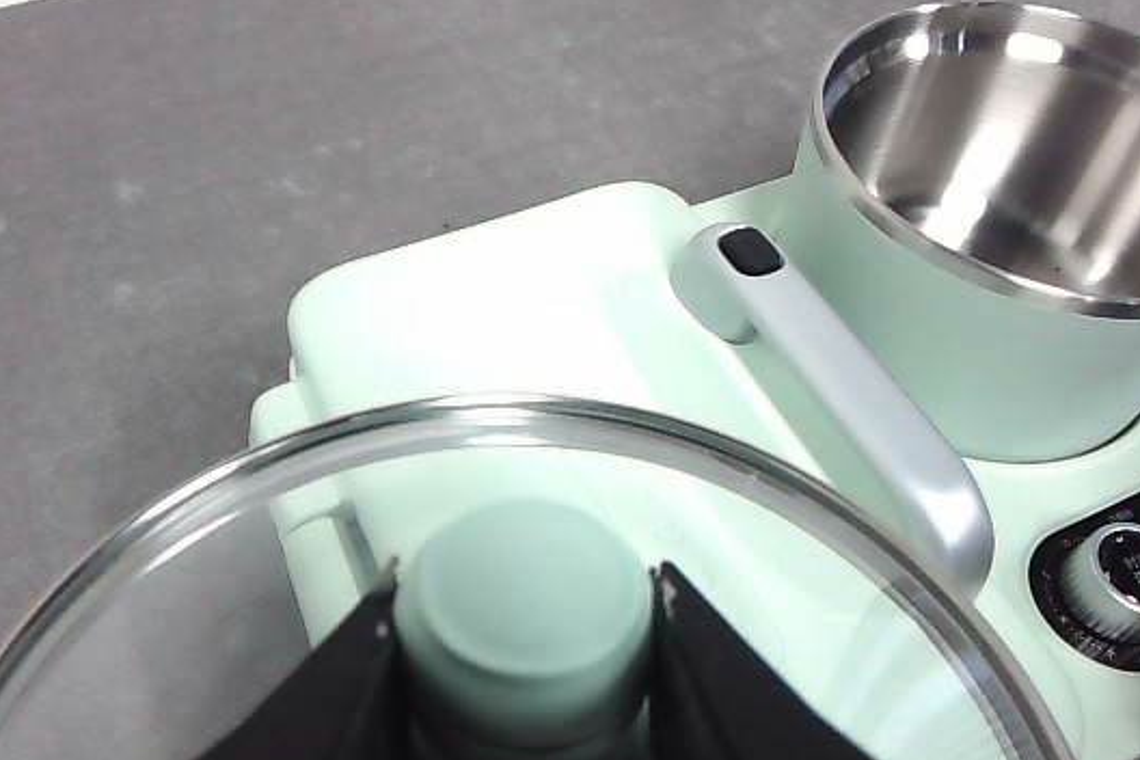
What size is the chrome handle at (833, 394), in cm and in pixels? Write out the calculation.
Physical span ~ 13.4 cm
Opposite edges: (698, 236), (985, 573)
Apparent span = sqrt((985 - 698)**2 + (573 - 236)**2) = 443 px
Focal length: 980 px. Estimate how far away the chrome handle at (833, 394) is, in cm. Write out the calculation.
Distance = focal length * physical span / apparent span = 980 * 13.4 / 443 = 29.6 cm
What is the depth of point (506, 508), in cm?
11.5
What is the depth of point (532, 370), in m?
0.333
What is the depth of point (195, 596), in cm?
16.1
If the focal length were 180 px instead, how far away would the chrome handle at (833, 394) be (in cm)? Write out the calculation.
Distance = focal length * physical span / apparent span = 180 * 13.4 / 443 = 5.4 cm
